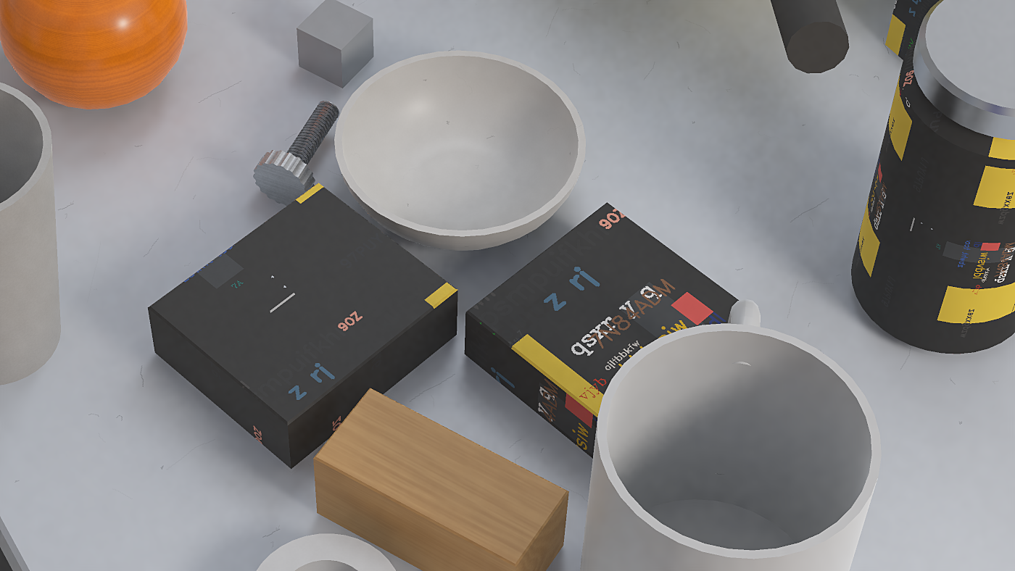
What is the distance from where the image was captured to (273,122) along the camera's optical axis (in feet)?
2.92

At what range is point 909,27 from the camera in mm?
910

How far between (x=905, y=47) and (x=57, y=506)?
1.345 ft

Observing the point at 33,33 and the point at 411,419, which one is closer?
the point at 411,419

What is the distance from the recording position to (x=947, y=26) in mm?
743

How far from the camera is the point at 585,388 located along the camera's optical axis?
775 millimetres

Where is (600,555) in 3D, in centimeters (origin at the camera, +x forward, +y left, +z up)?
(69.3, -3.0, -8.8)

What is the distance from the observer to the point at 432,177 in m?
0.87

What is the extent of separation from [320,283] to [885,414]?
8.64 inches

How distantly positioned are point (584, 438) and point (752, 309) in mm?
97

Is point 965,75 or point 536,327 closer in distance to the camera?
point 965,75

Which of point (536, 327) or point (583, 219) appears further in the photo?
point (583, 219)

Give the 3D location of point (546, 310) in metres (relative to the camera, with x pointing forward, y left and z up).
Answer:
(0.797, -0.015, -0.009)

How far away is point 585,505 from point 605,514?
0.10 metres

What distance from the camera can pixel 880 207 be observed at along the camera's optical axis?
792mm

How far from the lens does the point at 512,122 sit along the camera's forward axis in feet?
2.89

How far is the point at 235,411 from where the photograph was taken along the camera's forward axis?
31.03 inches

